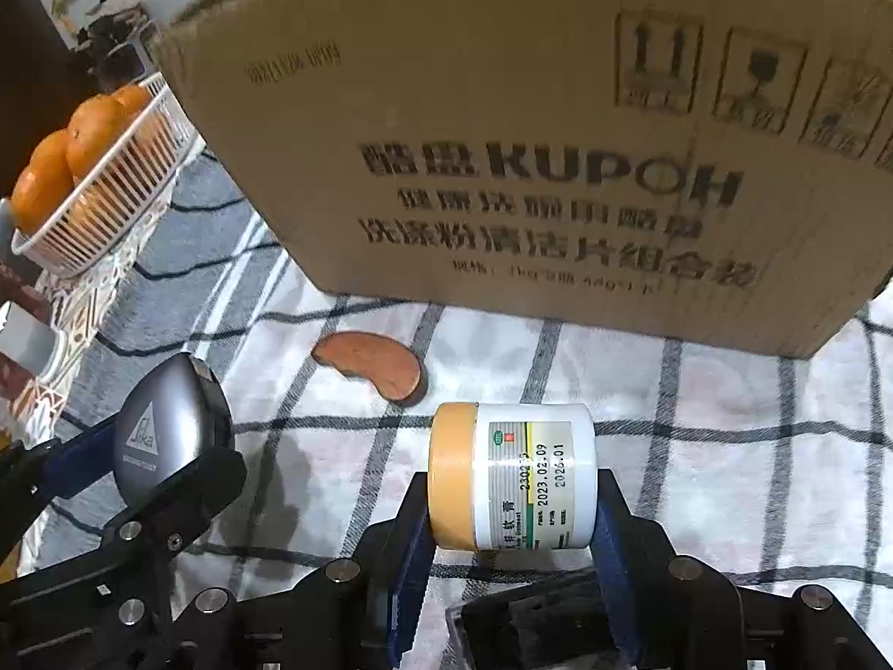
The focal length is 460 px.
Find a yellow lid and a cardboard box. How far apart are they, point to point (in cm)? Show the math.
Yellow lid: pixel (452, 433), depth ≈ 10.3 cm
Cardboard box: pixel (620, 107), depth ≈ 8.5 cm
Offset in the image plane ≈ 8.0 cm
Depth offset = 10.3 - 8.5 = 1.8 cm
Distance = sqrt(offset in the image plane^2 + depth offset^2) = sqrt(8.0^2 + 1.8^2) = 8.2 cm
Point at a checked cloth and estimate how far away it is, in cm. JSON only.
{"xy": [891, 426], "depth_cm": 14.5}
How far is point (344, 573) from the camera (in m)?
0.074
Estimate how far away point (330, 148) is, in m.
0.114
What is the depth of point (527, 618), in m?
0.121
